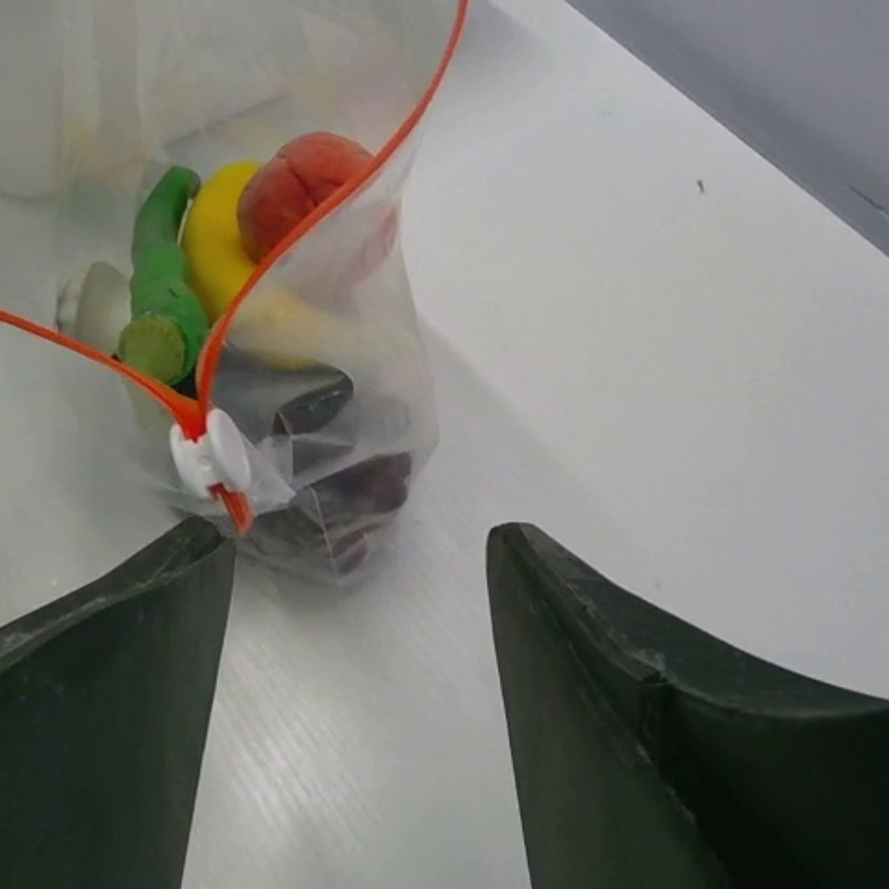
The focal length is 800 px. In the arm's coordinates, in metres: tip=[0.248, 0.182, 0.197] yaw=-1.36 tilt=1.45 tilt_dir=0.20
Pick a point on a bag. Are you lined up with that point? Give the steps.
Bag: at (117, 165)
Going straight down, the gripper lands at: (288, 756)
Gap right in the picture ≈ -0.115 m
Gap up in the picture ≈ 0.302 m
Picture right, in the arm's axes = (cos(yaw), sin(yaw)) = (cos(-1.36), sin(-1.36)) = (0.209, -0.978)
Picture up, in the arm's axes = (-sin(yaw), cos(yaw)) = (0.978, 0.209)
Move = gap right × picture right + gap up × picture up = -0.115 × (0.209, -0.978) + 0.302 × (0.978, 0.209) = (0.271, 0.176) m
Target = tip + move = (0.248, 0.182) + (0.271, 0.176) = (0.519, 0.358) m
Length of the move = √(0.271² + 0.176²) = 0.323 m
Lined up (within 0.02 m)? 0.323 ≥ 0.02, so no
